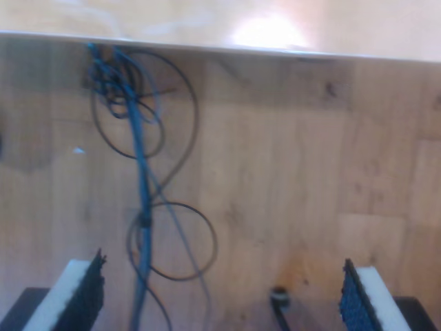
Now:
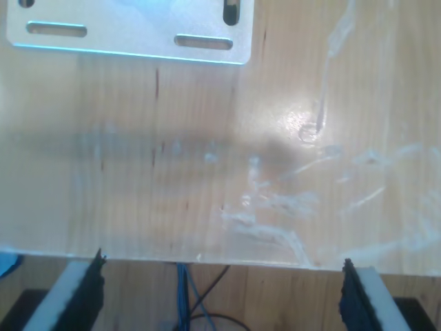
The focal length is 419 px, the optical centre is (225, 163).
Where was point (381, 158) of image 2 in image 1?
out of view
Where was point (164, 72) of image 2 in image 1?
out of view
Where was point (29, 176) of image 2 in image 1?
out of view
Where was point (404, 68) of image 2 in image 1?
out of view
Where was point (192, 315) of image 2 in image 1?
[154, 204]
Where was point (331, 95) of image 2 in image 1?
out of view
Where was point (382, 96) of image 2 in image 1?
out of view
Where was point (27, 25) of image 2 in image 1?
out of view
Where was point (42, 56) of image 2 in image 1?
out of view
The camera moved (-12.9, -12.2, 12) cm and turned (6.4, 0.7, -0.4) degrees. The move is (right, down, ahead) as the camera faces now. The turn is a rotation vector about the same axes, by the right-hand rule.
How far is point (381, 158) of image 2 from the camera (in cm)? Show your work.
In image 1: out of view, so can't triangulate
Estimated depth ~ 24.5 cm
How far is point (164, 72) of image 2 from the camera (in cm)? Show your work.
In image 1: out of view, so can't triangulate
Estimated depth ~ 23.2 cm
